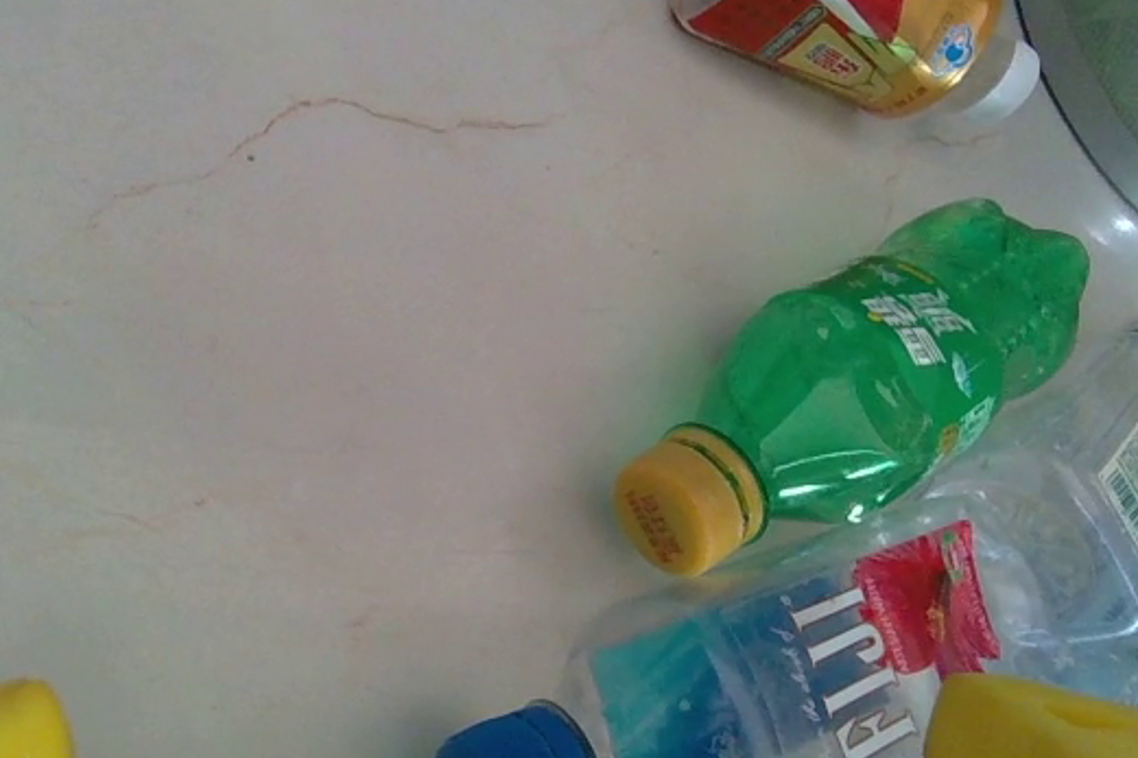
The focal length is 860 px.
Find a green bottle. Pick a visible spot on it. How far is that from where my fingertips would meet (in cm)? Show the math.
Where the fingertips would meet: pixel (496, 722), depth ~ 9.4 cm
Green bottle: pixel (870, 372), depth ~ 20.0 cm
Forward = object depth - fingertip depth = 20.0 - 9.4 = 10.6 cm
Right of the fingertips ~ 8.9 cm
Down from the fingertips ~ -4.2 cm
Straight-line distance = sqrt(forward**2 + right**2 + down**2) = sqrt(10.6**2 + 8.9**2 + (-4.2)**2) = 14.5 cm
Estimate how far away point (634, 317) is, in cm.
24.4
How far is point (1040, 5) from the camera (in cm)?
38.5
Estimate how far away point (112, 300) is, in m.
0.182
